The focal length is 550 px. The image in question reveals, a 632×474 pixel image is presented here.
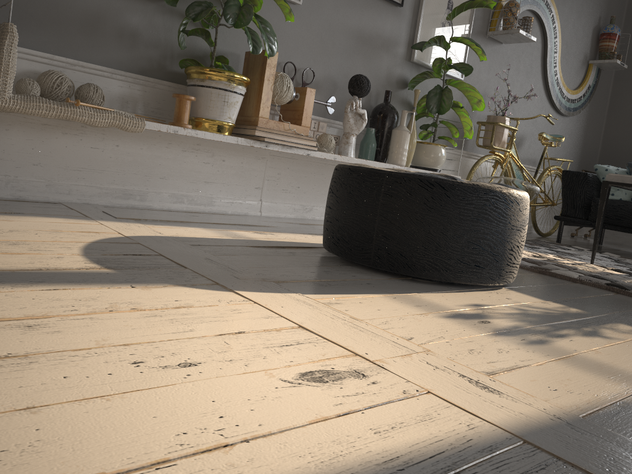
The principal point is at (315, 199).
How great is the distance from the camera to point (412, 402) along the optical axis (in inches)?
31.1

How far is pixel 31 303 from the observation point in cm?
96

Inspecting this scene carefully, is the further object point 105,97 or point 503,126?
point 503,126

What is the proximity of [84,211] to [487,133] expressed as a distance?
2951mm

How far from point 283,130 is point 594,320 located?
1.64m

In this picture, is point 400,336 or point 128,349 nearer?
point 128,349

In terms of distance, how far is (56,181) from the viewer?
7.56 ft

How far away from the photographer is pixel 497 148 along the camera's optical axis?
4.00 m

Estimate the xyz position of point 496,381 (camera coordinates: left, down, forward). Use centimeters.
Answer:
(-31, 31, 92)

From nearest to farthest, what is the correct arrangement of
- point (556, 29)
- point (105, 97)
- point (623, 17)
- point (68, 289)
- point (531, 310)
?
point (68, 289)
point (531, 310)
point (105, 97)
point (556, 29)
point (623, 17)

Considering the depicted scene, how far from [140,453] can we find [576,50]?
5.49 metres

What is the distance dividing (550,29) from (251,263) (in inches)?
161

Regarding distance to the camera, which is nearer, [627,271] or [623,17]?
[627,271]

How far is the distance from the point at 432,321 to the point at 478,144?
119 inches

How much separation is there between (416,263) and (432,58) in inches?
94.0

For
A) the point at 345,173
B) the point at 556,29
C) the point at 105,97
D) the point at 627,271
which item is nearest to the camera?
the point at 345,173

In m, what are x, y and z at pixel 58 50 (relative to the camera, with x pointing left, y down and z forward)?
(1.05, -0.61, 2.24)

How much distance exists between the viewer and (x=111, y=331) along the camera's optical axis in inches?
34.9

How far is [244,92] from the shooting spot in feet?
8.23

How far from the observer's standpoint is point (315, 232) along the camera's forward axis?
2.61m

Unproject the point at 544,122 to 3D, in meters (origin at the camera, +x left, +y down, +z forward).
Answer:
(-2.04, -0.69, 4.89)

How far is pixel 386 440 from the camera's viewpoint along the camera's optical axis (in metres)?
0.66

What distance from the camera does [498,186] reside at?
5.81 ft
